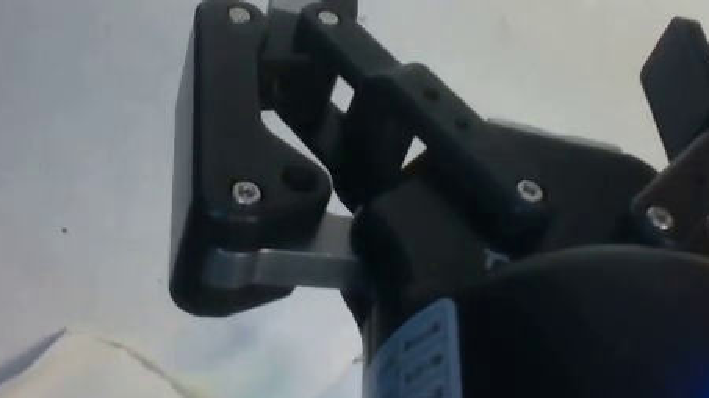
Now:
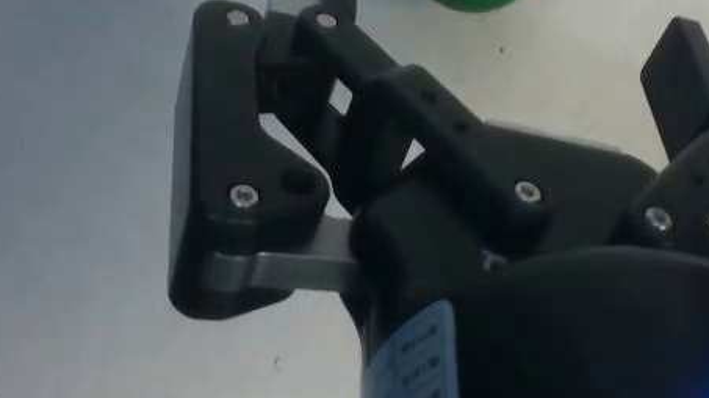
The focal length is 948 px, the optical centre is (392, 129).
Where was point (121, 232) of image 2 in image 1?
[166, 88]
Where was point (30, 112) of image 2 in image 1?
out of view
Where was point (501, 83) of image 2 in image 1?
out of view
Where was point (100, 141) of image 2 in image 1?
[150, 10]
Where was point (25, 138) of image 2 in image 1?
[93, 8]
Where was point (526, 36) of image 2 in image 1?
out of view
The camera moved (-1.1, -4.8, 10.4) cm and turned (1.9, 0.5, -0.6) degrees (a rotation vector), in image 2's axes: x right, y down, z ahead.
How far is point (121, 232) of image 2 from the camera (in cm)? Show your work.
Same point in image 1: (166, 88)
Lens distortion: small
Without the rotation = (166, 88) rotated by (-1.9, -0.5, 0.6) degrees = (158, 117)
Disparity in y = 117 − 232 = -115 px
Pixels from centre = 117 − 129 = -12 px
Depth = (focal length × move down − pixels from centre × move ahead) / disparity = (948 × (-4.8) − (-12) × 10.4) / (-115) = (-4550.4 − (-124.8)) / (-115) = -4425.6 / (-115) = 38.5 cm
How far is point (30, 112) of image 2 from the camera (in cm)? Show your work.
Same point in image 1: out of view, so can't triangulate
Estimated depth ≈ 34.7 cm
